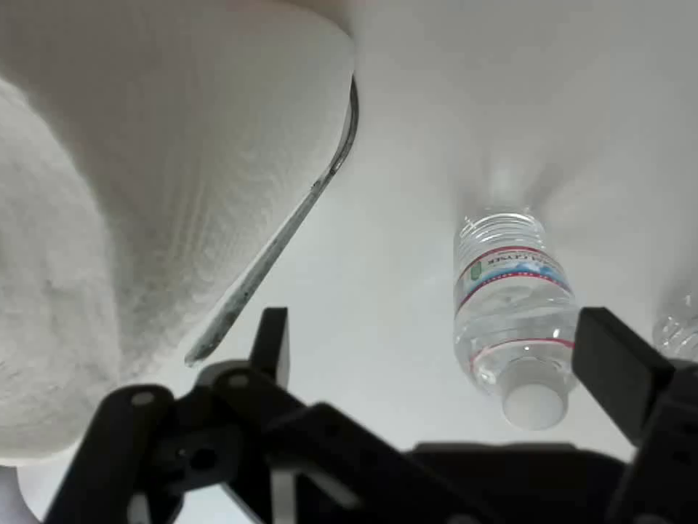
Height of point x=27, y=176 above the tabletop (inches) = 11.4
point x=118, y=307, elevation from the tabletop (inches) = 11.3
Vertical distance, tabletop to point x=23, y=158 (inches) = 11.4
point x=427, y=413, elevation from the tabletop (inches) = 0.0
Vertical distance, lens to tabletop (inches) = 15.2
